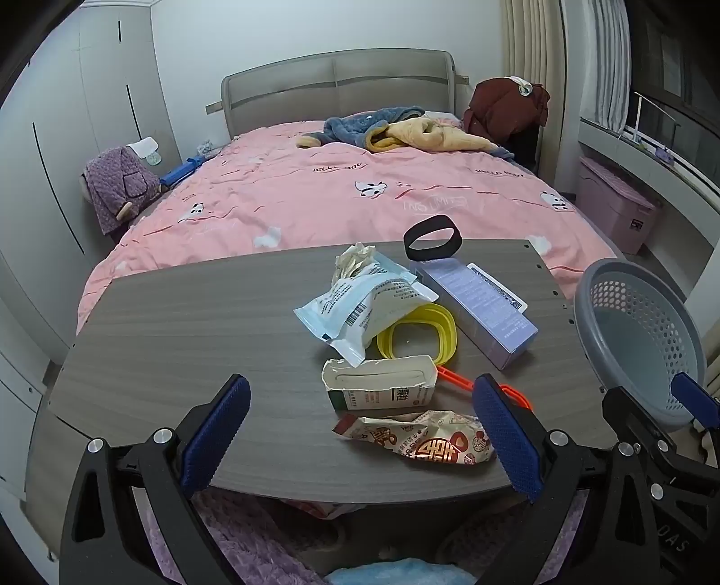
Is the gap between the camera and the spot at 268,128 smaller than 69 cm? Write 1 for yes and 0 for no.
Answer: 0
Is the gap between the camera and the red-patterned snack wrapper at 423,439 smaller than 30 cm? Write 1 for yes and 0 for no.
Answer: 1
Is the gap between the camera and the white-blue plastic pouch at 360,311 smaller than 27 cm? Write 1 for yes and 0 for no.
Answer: 1
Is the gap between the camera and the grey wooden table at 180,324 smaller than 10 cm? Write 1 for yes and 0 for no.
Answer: 0
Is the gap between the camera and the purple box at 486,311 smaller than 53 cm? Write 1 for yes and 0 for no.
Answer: 1
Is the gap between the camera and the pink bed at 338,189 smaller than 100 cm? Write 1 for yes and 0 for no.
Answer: 1
